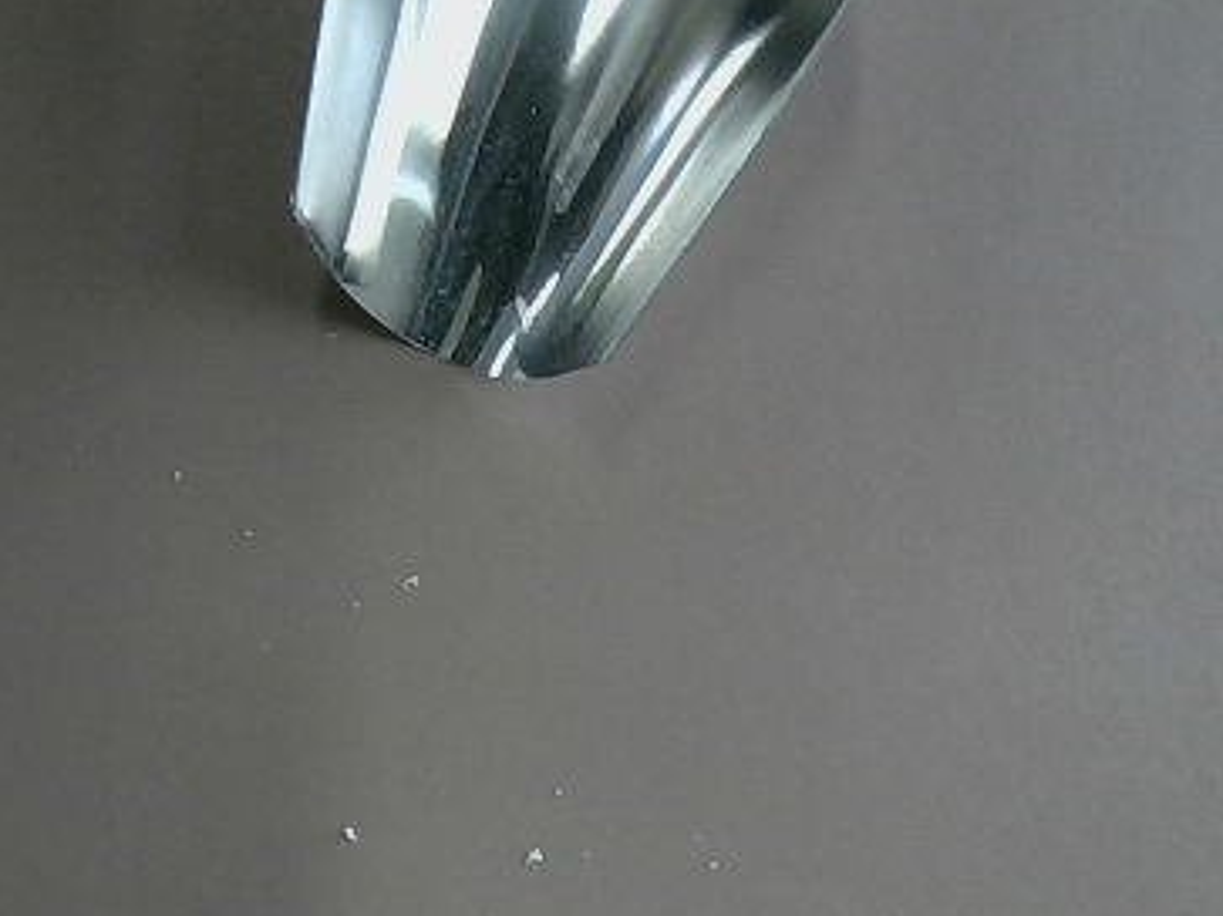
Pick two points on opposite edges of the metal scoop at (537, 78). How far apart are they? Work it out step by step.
Actual size ≈ 9.2 cm
Edges: (314, 45), (777, 115)
Size in pixels = √((777 - 314)² + (115 - 45)²) = 468 px
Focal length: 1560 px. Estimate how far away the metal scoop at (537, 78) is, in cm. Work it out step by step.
Depth = focal length · actual size / size in pixels = 1560 · 9.2 / 468 = 30.7 cm
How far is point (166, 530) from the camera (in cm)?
32.6
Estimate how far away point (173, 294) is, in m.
0.324
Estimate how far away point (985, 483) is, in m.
0.336
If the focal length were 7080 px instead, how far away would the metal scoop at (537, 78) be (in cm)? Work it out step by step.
Depth = focal length · actual size / size in pixels = 7080 · 9.2 / 468 = 139.2 cm
